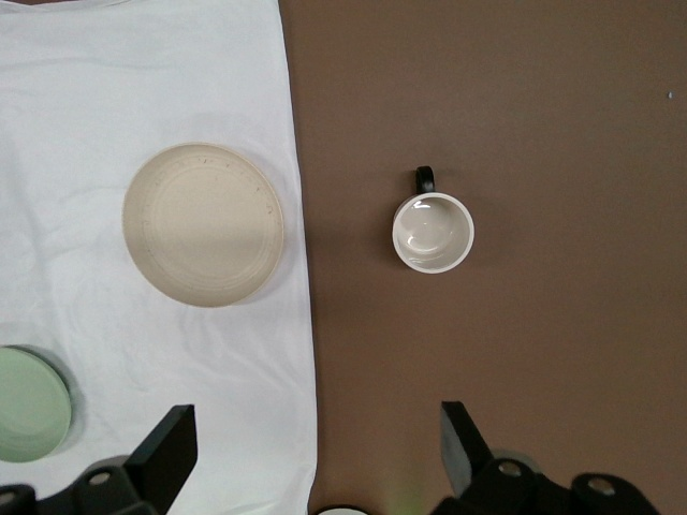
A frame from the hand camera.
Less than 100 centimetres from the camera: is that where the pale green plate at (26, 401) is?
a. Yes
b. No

a. Yes

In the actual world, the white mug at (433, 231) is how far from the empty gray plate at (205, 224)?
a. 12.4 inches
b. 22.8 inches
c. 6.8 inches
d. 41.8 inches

a. 12.4 inches

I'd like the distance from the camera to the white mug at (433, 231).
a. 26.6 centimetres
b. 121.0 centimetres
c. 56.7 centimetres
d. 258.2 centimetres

c. 56.7 centimetres

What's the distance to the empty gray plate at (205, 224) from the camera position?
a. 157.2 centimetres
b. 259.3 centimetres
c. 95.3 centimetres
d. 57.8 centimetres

d. 57.8 centimetres

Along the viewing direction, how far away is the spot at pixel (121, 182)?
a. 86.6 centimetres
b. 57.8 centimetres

b. 57.8 centimetres

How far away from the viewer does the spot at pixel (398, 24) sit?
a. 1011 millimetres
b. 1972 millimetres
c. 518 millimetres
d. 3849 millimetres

c. 518 millimetres

